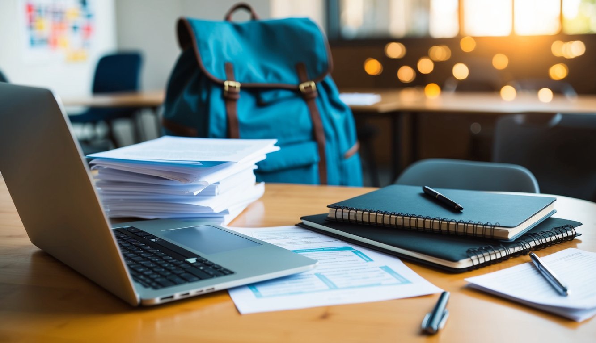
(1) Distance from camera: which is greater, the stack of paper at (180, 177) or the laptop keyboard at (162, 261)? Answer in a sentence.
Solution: The stack of paper is more distant.
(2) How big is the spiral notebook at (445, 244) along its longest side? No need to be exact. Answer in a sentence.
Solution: I'd put the spiral notebook at (445, 244) at 0.29 m.
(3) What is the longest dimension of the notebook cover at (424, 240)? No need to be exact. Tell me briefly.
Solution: Somewhere around 0.29 m.
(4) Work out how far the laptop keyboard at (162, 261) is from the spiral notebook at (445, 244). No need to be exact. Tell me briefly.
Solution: Straight line: 0.29 m.
